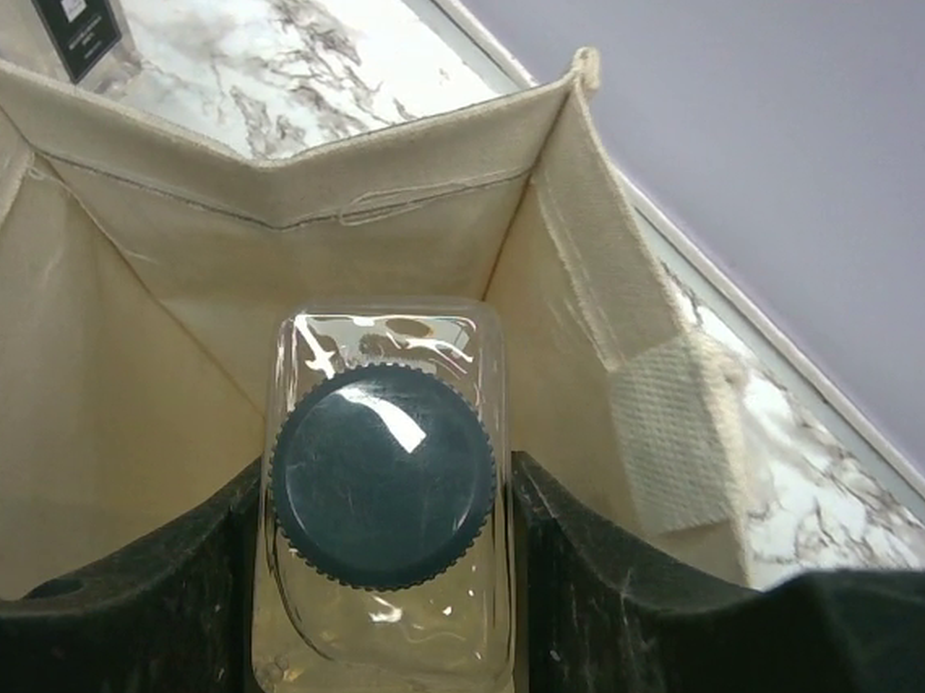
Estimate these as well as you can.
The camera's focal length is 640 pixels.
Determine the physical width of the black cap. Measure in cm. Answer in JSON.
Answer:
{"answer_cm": 3.3}
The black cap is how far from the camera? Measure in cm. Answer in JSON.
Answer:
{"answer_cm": 9.5}
